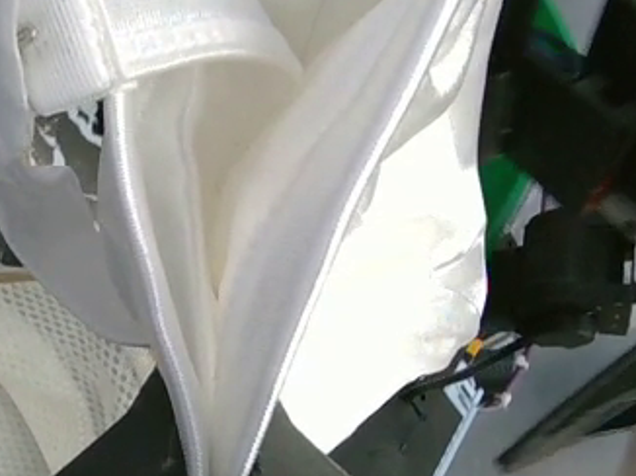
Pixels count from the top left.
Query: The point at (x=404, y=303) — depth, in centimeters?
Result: approx. 18.8 cm
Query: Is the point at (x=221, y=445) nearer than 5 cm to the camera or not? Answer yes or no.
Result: no
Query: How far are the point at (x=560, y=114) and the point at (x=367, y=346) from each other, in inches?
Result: approx. 4.6 in
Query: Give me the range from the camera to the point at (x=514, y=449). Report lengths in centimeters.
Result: approx. 23.0 cm
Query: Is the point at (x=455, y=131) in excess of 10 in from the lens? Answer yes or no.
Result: no
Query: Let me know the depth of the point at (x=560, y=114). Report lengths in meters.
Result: approx. 0.255 m
